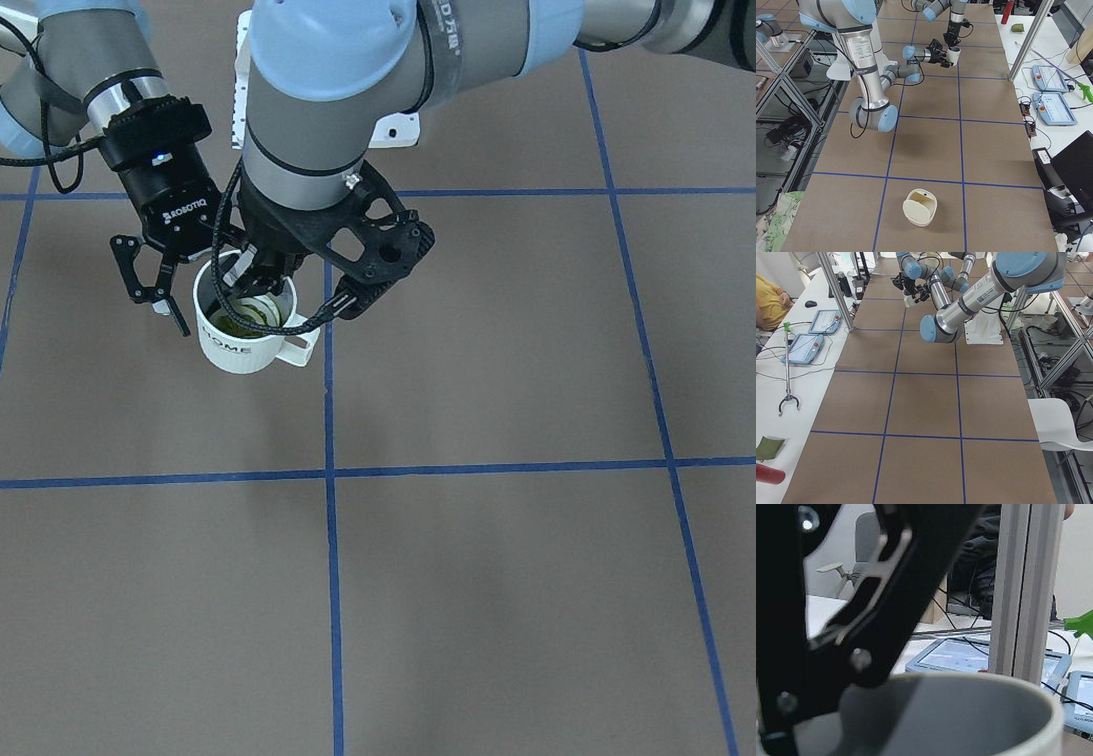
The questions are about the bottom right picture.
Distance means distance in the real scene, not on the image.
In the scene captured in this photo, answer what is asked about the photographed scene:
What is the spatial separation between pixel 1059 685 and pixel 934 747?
0.80 meters

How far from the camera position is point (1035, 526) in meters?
0.55

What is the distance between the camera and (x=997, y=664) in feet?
1.98

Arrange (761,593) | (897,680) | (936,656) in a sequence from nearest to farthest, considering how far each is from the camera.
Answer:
1. (761,593)
2. (897,680)
3. (936,656)

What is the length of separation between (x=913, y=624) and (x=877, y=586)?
0.60 inches

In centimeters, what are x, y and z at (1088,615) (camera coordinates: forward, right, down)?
(109.8, 35.2, -2.9)

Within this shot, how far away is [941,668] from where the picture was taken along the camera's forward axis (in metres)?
1.00

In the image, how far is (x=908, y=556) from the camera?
12.8 cm

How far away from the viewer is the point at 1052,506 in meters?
0.54

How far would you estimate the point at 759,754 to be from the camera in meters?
0.12

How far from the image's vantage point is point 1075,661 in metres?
1.10

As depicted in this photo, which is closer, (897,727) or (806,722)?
(806,722)

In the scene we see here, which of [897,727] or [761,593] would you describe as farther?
[897,727]

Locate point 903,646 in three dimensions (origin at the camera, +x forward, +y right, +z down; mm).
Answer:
(134, -6, 4)

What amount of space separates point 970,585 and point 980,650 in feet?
1.92

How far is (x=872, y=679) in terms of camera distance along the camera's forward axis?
133 mm

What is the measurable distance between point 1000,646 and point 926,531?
480 mm

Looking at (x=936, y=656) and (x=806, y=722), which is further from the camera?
(x=936, y=656)

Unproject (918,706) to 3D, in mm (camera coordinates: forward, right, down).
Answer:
(181, -2, 29)

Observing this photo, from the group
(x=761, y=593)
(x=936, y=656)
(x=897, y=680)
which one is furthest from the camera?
(x=936, y=656)

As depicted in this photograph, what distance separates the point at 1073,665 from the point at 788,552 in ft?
3.41

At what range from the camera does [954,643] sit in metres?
1.12
